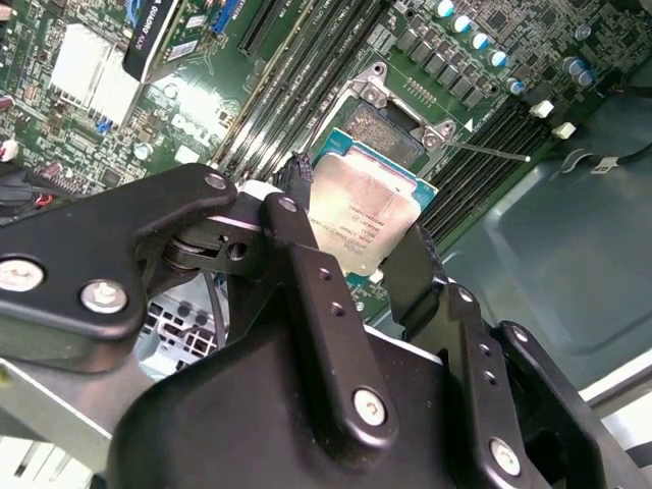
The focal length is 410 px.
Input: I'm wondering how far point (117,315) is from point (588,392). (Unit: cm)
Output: The estimated distance from point (117,315) to point (588,392) is 16.5 cm.
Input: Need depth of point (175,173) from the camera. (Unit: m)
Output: From the lens, point (175,173) is about 0.099 m away.
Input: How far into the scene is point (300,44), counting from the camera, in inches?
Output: Relative to the camera, point (300,44) sits at a depth of 8.9 in.
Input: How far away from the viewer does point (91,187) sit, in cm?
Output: From the viewpoint of this photo, point (91,187) is 27.8 cm away.
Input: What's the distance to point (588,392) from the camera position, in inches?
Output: Looking through the camera, point (588,392) is about 5.9 in away.
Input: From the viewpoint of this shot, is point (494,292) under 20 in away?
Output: yes
